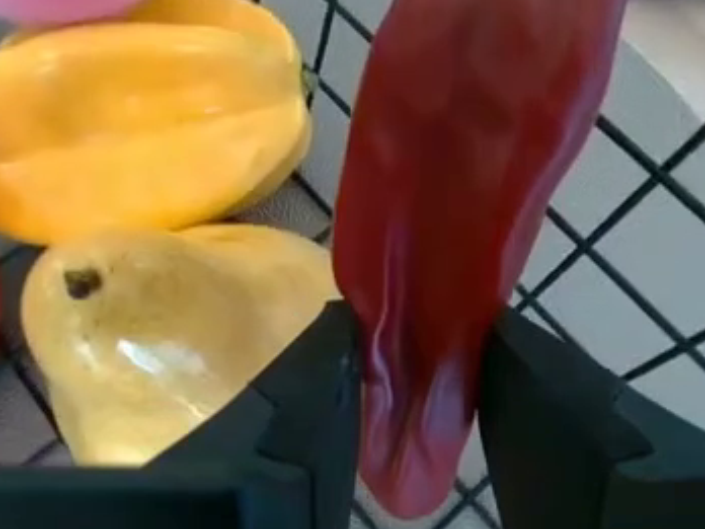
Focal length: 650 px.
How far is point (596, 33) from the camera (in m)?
0.079
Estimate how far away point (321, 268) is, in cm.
15.3
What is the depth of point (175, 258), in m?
0.134
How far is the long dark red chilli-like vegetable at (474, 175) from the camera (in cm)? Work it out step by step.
Physical span ≈ 2.9 cm
Opposite edges: (348, 136), (548, 198)
Span in the image = √((548 − 348)² + (198 − 136)²) = 209 px
Distance from the camera = focal length × physical span / span in the image = 650 × 2.9 / 209 = 9.0 cm
